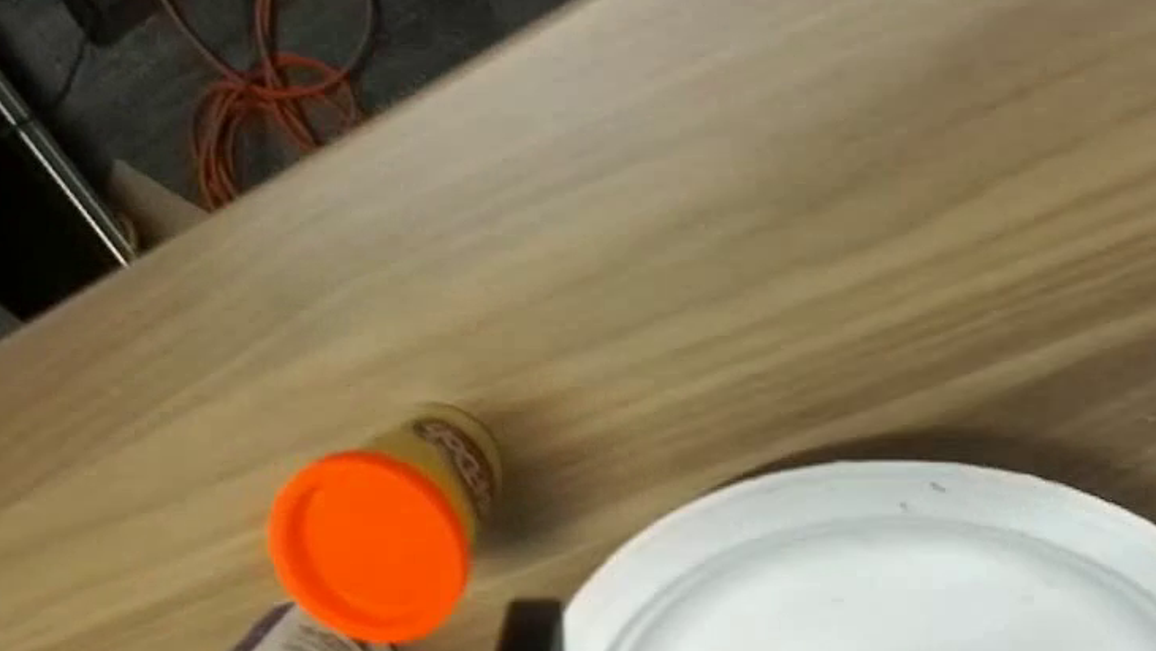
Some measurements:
> Would nudging the camera leftward bring the orange lid closer to the middle of the view?
Yes.
> In which direction, left or right, would the orange lid travel across the frame if it were taken away from the middle?
Left.
